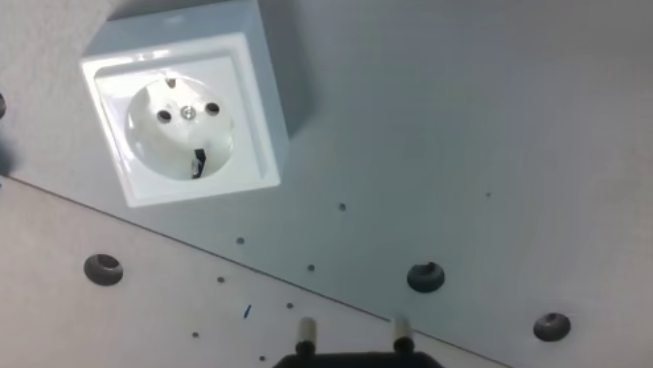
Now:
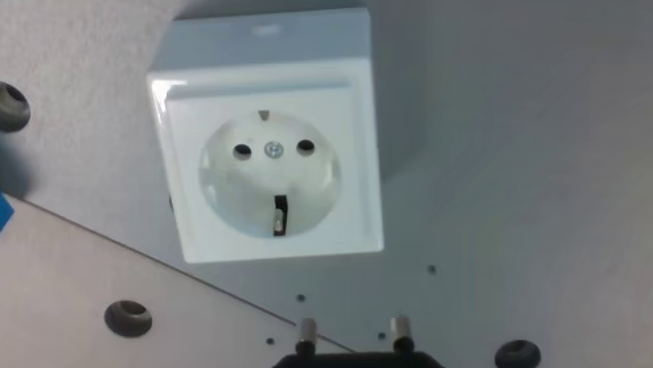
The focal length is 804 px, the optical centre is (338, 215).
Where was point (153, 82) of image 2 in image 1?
[84, 64]
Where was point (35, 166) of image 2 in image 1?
[14, 148]
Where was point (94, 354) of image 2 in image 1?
[80, 302]
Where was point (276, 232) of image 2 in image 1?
[194, 175]
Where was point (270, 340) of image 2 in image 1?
[220, 279]
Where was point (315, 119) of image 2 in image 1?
[207, 83]
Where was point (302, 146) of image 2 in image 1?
[209, 108]
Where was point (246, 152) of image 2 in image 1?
[167, 117]
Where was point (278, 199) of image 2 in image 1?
[197, 152]
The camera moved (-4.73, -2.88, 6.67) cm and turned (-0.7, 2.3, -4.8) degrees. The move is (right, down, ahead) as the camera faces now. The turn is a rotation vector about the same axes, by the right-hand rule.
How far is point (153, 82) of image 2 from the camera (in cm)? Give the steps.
In image 1: (84, 64)
Lens distortion: small
With the camera's turn undone = (84, 64) rotated by (0.7, -2.3, 4.8) degrees = (62, 29)
Shift in x = 62 − 153 = -91 px
Pixels from centre = 62 − 338 = -276 px
Depth = (focal length × move right − pixels from centre × move ahead) ÷ shift = (804 × (-4.73) − (-276) × 6.67) ÷ (-91) = (-3802.92 − (-1840.92)) ÷ (-91) = -1962 ÷ (-91) = 21.6 cm
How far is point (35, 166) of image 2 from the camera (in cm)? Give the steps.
In image 1: (14, 148)
Lens distortion: small
With the camera's turn undone = (14, 148) rotated by (0.7, -2.3, 4.8) degrees = (-17, 108)
Shift in y = 108 − 166 = -58 px
Pixels from centre = 108 − 215 = -107 px
Depth = (focal length × move down − pixels from centre × move ahead) ÷ shift = (804 × (-2.88) − (-107) × 6.67) ÷ (-58) = (-2315.52 − (-713.69)) ÷ (-58) = -1601.83 ÷ (-58) = 27.6 cm
